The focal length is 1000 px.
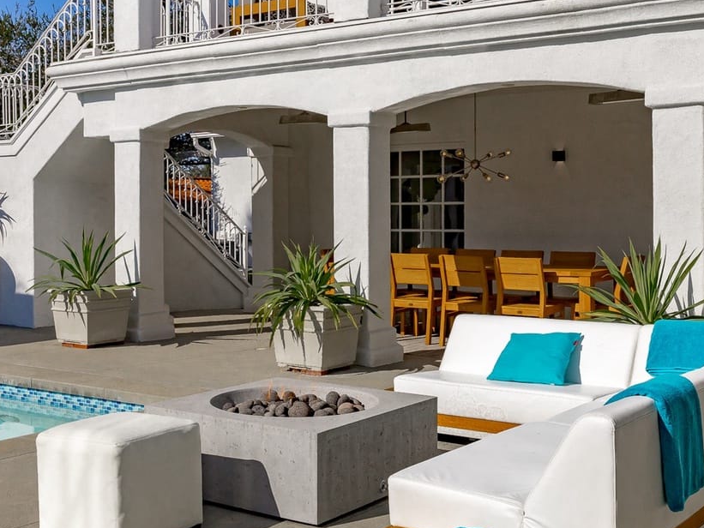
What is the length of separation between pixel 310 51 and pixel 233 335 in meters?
3.62

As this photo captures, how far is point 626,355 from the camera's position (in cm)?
627

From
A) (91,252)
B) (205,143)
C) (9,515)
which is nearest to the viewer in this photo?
(9,515)

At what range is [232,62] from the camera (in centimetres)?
991

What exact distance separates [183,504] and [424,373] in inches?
98.1

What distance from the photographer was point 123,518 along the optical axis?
4.31 m

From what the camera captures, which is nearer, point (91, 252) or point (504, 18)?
point (504, 18)

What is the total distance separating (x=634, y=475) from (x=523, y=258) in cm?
609

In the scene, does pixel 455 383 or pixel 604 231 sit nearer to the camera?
pixel 455 383

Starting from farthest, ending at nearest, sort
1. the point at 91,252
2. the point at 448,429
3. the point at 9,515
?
1. the point at 91,252
2. the point at 448,429
3. the point at 9,515

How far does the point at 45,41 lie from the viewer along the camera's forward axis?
12409mm

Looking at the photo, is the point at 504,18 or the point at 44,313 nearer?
the point at 504,18

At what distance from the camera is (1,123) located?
12938 mm

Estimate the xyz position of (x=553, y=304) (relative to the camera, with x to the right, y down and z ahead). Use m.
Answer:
(1.96, 0.39, 9.80)

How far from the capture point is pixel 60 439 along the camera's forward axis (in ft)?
14.6

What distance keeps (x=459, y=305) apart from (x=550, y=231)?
2.35m

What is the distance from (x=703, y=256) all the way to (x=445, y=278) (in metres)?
3.19

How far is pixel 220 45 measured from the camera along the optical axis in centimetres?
991

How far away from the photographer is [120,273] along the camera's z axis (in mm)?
11085

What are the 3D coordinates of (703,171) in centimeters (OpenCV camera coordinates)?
(264, -70, 754)

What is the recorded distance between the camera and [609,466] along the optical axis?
3551mm

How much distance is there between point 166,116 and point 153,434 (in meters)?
6.64

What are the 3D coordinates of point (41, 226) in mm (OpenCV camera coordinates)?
(-3885, -469, 12404)
